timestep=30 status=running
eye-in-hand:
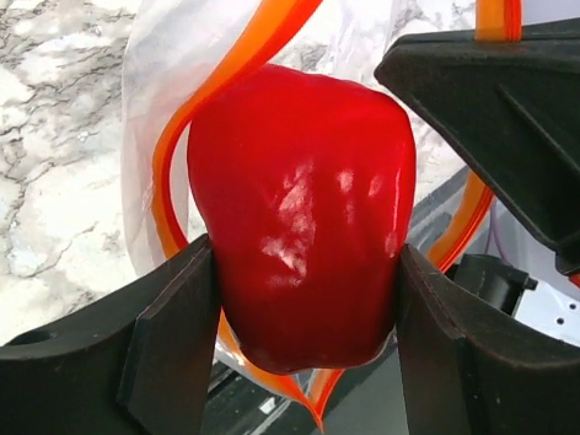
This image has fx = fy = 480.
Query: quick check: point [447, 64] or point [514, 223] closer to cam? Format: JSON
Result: {"result": "point [447, 64]"}
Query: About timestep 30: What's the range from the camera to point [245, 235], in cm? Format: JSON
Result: {"result_cm": 13.0}
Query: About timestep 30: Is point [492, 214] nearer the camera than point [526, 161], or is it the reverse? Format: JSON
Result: {"result": "point [526, 161]"}
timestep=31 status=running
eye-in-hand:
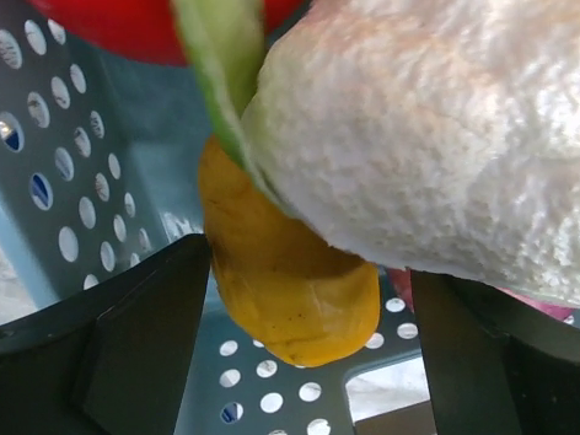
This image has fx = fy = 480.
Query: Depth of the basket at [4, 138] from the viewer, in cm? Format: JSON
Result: {"result_cm": 10.1}
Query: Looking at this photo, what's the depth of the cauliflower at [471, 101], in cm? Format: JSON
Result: {"result_cm": 7.3}
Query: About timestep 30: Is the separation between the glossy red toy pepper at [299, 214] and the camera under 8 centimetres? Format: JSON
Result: {"result": false}
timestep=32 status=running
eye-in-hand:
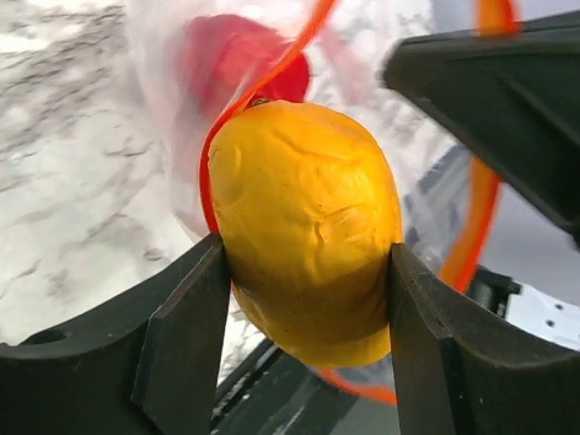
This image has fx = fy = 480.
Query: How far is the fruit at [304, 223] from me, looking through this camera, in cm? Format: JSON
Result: {"result_cm": 12.3}
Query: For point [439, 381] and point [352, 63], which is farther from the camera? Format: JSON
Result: {"result": "point [352, 63]"}
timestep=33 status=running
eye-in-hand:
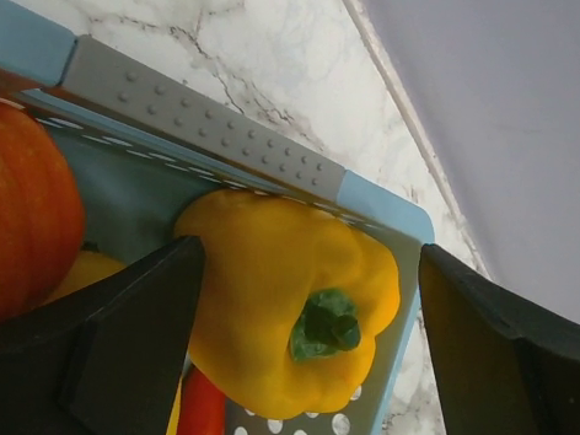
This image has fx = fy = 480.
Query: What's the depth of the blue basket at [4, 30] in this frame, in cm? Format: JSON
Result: {"result_cm": 8.1}
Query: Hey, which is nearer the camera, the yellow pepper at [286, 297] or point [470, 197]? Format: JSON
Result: {"result": "yellow pepper at [286, 297]"}
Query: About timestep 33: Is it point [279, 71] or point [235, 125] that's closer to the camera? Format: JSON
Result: {"result": "point [235, 125]"}
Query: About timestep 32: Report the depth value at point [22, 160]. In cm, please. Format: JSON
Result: {"result_cm": 26.8}
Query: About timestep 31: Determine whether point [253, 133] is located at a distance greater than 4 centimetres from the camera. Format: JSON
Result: {"result": true}
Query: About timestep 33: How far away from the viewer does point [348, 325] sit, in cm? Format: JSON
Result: {"result_cm": 14.7}
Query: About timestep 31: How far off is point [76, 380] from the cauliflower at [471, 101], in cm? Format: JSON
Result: {"result_cm": 7.5}
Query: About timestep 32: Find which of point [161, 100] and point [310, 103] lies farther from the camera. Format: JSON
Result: {"result": "point [161, 100]"}
